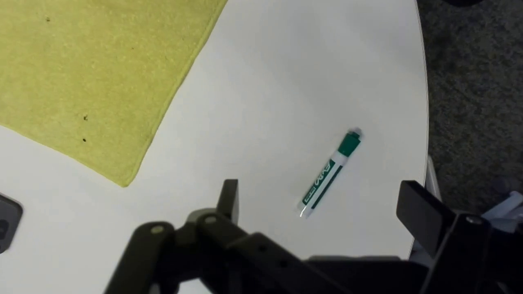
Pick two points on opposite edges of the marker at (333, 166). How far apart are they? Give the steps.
True span ≈ 12.9 cm
Endpoints: (300, 216), (359, 129)
Span in the image = √((359 - 300)² + (216 - 129)²) = 105 px
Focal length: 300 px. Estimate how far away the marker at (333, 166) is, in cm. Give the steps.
Depth = focal length × true span / span in the image = 300 × 12.9 / 105 = 36.9 cm
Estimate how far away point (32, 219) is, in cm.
39.4
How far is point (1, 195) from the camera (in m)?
0.386
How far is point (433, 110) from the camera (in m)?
1.094
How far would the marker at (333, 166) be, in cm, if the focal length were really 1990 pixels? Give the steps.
Depth = focal length × true span / span in the image = 1990 × 12.9 / 105 = 244.5 cm
